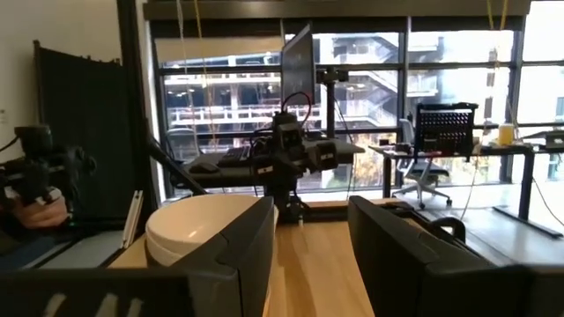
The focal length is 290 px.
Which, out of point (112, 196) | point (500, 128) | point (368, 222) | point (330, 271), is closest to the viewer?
point (368, 222)

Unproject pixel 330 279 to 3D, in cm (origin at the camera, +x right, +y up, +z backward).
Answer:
(8.0, -22.1, -52.4)

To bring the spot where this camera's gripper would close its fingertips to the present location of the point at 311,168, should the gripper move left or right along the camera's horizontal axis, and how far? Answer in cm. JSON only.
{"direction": "right", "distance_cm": 4.3}

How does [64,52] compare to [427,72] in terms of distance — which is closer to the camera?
[64,52]

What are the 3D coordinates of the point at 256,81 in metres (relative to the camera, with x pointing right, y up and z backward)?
(-0.403, 1.002, -3.702)

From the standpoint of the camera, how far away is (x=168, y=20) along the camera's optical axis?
355.7 cm

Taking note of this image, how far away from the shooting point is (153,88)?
11.680 feet

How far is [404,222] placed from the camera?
0.269 feet

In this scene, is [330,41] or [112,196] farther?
[330,41]

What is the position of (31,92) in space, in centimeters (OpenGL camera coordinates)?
(-215.4, 56.5, -239.2)

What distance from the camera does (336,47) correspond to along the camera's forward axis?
3766 mm

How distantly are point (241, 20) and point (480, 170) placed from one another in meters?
3.660

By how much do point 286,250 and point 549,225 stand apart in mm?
3322

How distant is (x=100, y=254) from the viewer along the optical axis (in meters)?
0.727

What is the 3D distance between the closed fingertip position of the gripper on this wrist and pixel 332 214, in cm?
74.0

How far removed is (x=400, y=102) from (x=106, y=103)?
11.585 ft

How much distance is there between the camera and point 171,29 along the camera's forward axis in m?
3.566

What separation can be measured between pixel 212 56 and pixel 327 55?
148.5cm

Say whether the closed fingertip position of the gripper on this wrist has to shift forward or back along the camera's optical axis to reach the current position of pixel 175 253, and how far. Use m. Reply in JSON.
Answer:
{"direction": "forward", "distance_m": 0.172}

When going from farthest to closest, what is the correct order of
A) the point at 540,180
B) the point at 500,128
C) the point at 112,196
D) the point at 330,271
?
the point at 540,180 > the point at 112,196 > the point at 500,128 > the point at 330,271

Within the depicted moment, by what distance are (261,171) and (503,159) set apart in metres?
4.283

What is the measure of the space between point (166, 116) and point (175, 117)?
125mm

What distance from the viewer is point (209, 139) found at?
12.351 feet

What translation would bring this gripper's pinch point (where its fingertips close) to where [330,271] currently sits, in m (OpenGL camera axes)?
(0.073, -0.198, -0.441)

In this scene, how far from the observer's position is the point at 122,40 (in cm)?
68.5

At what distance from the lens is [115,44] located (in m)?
3.227

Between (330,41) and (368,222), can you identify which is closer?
(368,222)
